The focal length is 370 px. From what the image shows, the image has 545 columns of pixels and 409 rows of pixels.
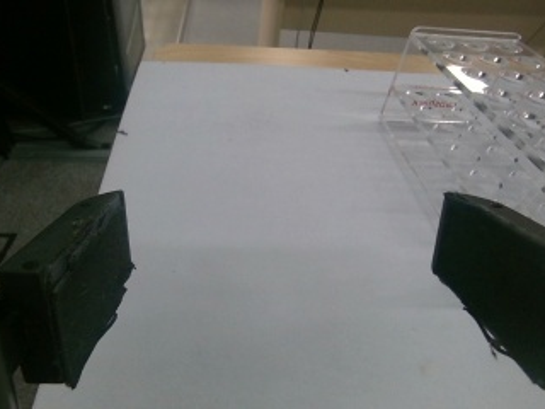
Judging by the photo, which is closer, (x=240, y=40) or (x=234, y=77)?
(x=234, y=77)

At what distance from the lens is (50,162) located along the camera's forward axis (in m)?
1.191

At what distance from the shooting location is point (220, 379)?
0.145 m

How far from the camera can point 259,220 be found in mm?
212

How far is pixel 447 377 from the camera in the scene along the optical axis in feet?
0.524

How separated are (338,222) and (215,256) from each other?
76 mm

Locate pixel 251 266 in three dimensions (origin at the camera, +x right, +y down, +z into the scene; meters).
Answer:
(-0.011, 0.031, 0.187)

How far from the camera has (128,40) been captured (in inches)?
56.38

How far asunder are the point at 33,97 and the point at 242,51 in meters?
1.078

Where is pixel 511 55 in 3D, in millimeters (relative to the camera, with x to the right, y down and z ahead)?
(155, -97, 252)

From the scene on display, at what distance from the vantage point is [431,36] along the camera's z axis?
0.842 feet

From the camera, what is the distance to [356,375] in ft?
0.507

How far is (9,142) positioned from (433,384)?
1446 mm

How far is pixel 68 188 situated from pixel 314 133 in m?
1.074

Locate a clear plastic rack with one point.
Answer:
[504,120]

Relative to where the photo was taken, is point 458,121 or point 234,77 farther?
point 234,77

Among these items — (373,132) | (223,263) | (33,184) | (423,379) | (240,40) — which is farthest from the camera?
(240,40)

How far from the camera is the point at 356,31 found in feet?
4.897
